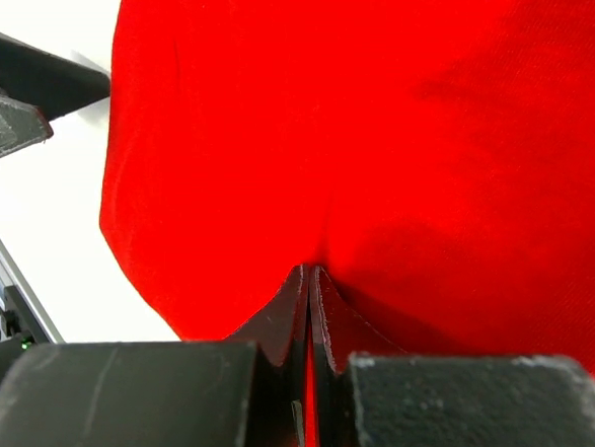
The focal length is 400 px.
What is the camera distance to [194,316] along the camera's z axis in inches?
7.24

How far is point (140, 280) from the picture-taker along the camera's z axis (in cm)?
20.7

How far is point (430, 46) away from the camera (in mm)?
105

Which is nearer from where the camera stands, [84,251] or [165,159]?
[165,159]

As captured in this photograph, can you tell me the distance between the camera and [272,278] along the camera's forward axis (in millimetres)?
157

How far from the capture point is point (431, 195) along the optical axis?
0.365 feet

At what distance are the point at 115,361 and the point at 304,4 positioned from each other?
4.97 inches

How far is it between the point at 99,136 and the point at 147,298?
0.12 metres

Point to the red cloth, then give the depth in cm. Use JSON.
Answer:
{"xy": [387, 110], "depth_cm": 11.7}

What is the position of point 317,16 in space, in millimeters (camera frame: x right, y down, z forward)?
(6, -65, 126)

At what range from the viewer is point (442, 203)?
0.11 metres

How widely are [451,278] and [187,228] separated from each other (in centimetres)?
11.8

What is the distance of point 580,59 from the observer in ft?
0.29

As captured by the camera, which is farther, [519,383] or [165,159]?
[165,159]

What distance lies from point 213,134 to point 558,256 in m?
0.13

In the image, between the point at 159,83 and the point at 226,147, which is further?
the point at 159,83

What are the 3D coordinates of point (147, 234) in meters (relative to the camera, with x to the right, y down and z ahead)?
(-0.074, 0.006, 0.198)

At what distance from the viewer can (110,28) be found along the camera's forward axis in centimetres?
23.4
